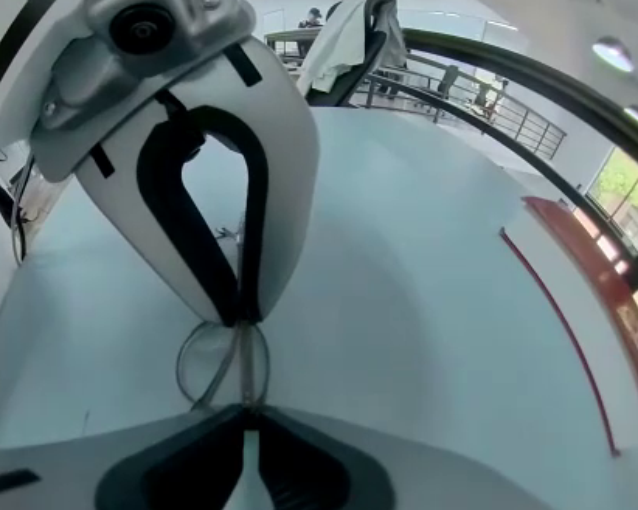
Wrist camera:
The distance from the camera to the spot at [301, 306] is 15.7 centimetres.
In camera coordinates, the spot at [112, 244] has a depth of 16.6 centimetres.
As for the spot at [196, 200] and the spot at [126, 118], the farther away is the spot at [196, 200].
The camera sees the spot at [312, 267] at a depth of 18.4 centimetres.
